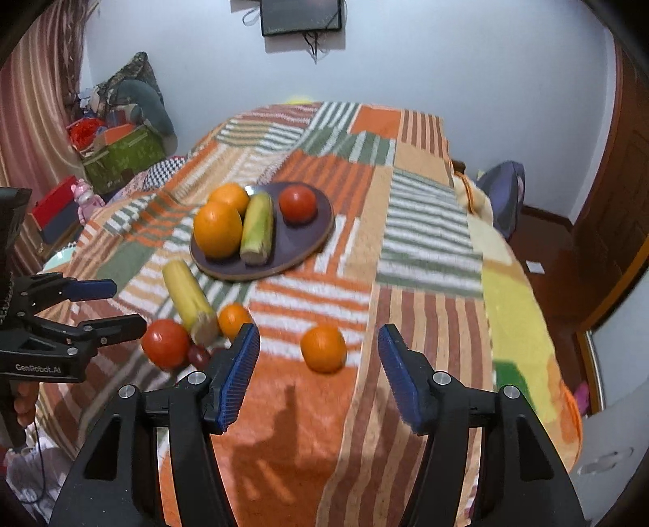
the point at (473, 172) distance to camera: 1.251 m
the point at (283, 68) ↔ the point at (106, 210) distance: 1.161 m
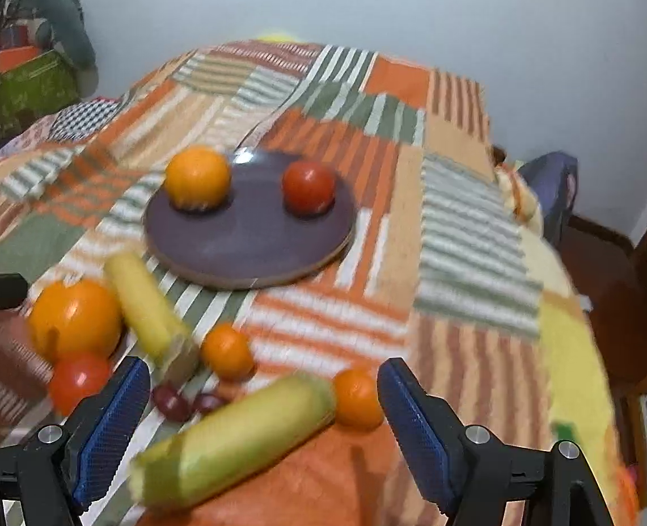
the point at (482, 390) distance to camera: 0.215 m
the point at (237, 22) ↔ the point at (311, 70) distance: 0.872 m
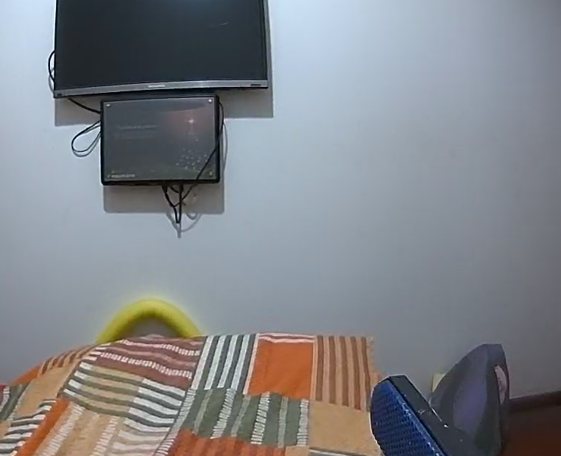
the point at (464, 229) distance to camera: 1.651 m
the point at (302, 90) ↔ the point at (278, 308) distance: 0.761 m
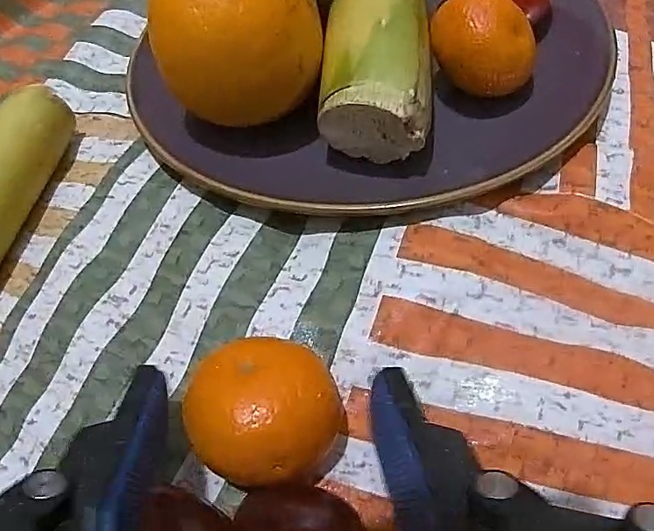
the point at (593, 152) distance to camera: 0.154 m
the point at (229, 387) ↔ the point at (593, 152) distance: 0.129 m
